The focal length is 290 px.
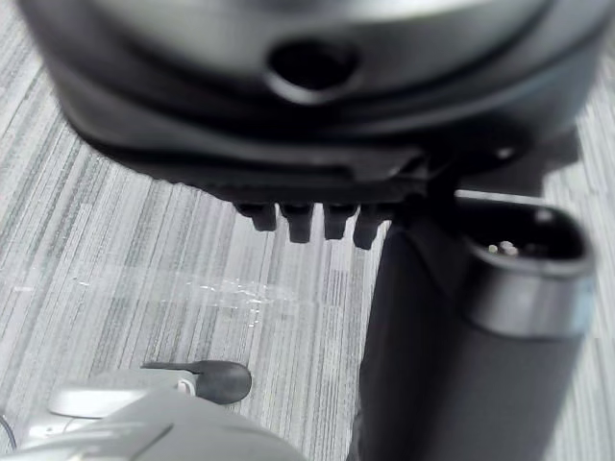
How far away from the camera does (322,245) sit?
604 millimetres

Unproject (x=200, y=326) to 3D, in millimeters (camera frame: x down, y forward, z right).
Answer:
(139, 513, -216)

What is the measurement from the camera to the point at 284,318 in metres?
0.553

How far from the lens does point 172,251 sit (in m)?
0.529

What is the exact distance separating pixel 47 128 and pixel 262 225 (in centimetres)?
66.2

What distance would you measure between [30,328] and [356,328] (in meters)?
0.557

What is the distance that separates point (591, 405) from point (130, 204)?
3.657ft

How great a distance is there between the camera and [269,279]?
22.08 inches

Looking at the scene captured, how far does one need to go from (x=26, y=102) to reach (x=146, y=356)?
533mm

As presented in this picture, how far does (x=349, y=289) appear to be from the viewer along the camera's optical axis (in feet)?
1.960

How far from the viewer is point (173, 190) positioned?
0.555m

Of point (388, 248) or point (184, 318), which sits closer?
point (388, 248)

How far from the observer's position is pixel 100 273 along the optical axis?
1.619 ft

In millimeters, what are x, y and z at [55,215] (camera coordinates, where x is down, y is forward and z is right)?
(-59, 496, -466)

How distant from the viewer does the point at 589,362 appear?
27.56 inches

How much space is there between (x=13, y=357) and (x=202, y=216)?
1.189 feet

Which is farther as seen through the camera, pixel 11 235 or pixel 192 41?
pixel 11 235

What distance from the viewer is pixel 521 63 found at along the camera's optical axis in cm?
3.8

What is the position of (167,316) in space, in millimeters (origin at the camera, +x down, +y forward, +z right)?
(119, 503, -270)

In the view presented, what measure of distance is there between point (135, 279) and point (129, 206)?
0.140 meters

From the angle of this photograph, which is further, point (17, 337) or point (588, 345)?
point (588, 345)

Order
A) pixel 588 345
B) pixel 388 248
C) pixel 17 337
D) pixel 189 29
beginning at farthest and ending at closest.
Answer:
pixel 588 345 > pixel 17 337 > pixel 388 248 > pixel 189 29

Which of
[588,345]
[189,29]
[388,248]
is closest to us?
[189,29]
